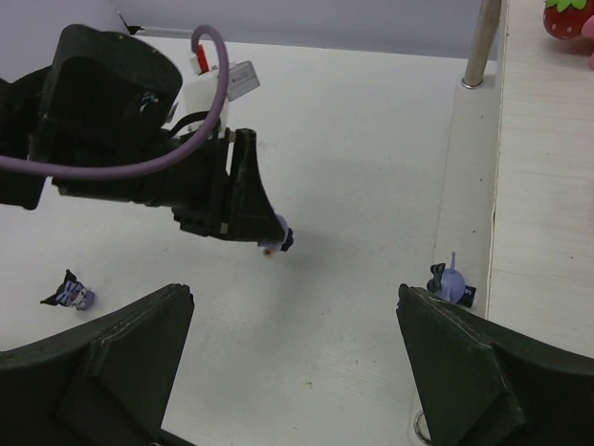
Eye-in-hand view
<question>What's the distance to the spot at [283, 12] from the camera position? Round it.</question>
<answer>Close to 30 inches.</answer>
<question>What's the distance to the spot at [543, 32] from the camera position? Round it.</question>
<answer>Close to 7 inches.</answer>
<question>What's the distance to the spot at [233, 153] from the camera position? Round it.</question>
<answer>Close to 13 inches.</answer>
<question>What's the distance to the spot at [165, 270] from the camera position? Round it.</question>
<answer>Close to 22 inches.</answer>
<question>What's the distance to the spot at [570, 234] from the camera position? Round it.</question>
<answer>Close to 5 inches.</answer>
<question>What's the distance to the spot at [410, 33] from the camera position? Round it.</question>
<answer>Close to 27 inches.</answer>
